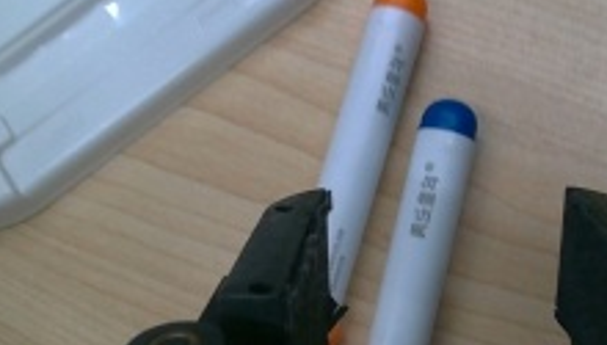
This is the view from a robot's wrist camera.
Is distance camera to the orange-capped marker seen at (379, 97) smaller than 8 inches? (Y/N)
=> Y
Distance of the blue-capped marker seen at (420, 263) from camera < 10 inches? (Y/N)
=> Y
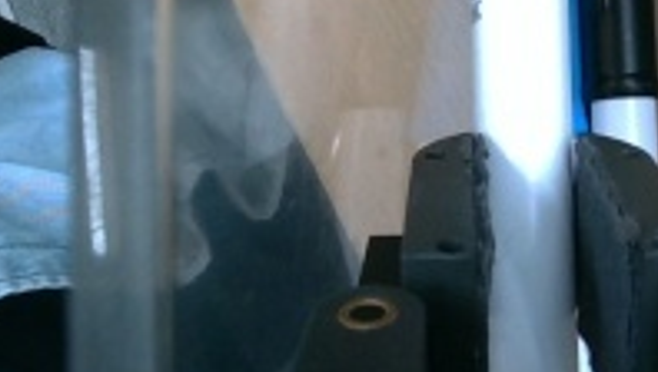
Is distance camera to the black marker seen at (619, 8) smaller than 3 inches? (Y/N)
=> N
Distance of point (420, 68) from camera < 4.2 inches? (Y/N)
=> N
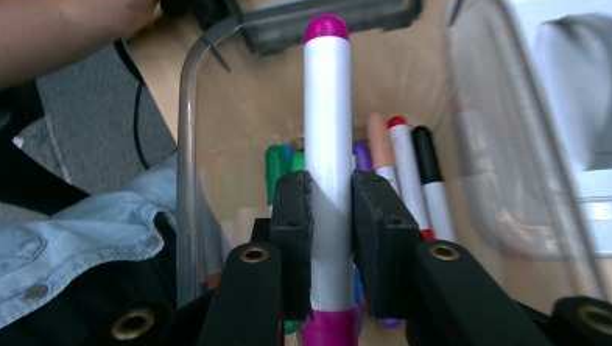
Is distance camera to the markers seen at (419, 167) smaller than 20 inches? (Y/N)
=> Y
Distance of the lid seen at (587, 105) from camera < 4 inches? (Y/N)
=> N
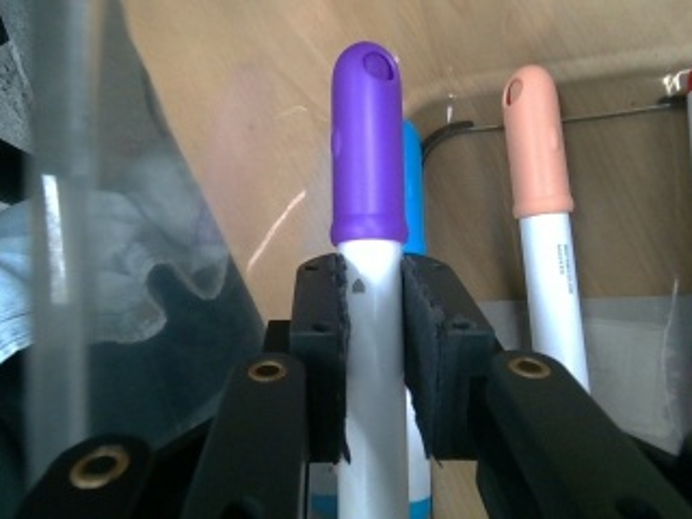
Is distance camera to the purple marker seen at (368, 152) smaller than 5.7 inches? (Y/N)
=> Y
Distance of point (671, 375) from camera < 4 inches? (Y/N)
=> N
